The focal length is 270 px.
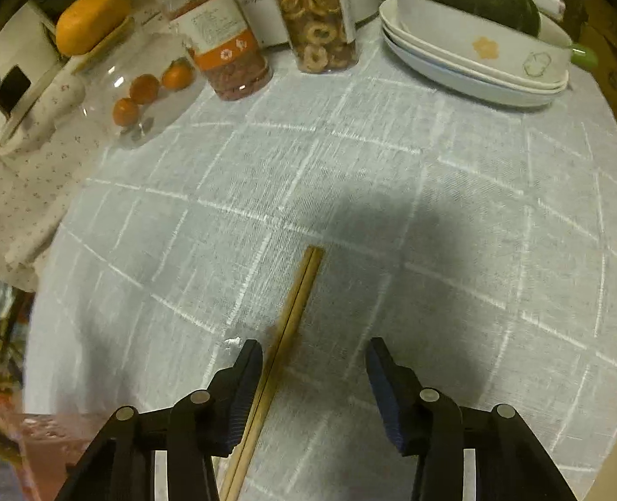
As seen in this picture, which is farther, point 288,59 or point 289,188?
point 288,59

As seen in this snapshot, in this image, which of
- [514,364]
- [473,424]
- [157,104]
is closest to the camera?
[473,424]

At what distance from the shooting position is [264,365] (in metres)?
0.125

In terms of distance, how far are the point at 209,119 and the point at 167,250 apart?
0.408ft

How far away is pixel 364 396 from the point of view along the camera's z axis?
10.9 centimetres

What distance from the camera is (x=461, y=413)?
0.059 m

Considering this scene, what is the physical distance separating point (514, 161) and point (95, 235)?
13.80 inches

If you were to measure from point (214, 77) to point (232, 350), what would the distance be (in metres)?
0.211

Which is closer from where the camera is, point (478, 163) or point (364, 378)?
point (364, 378)

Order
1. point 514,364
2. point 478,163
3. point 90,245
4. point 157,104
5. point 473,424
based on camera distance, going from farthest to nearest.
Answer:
point 157,104, point 90,245, point 478,163, point 514,364, point 473,424

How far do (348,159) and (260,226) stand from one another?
0.066 m

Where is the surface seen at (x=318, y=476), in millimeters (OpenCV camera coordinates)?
(4, 112, 98)

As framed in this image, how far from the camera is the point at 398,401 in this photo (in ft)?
0.229

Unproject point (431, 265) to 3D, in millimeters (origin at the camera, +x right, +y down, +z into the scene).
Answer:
(61, 6, 122)

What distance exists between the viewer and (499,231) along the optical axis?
118 millimetres

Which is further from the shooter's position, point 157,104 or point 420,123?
point 157,104

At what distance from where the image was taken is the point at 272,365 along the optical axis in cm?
12.4

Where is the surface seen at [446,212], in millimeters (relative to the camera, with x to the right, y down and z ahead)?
(74, -22, 129)

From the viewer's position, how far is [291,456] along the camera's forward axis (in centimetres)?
10.5

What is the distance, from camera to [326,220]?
144mm

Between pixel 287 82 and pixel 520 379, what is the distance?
26.6cm

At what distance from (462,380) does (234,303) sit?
12.4 centimetres

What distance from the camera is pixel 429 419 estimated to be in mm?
61
